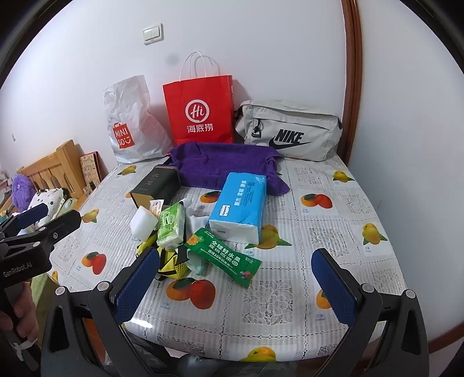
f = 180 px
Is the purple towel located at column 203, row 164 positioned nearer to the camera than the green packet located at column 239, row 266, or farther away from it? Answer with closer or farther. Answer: Farther.
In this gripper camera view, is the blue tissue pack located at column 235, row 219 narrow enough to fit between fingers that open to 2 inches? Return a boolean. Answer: False
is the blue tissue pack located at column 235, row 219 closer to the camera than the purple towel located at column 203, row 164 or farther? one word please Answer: Closer.
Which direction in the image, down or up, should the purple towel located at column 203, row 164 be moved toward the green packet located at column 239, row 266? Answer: Down.
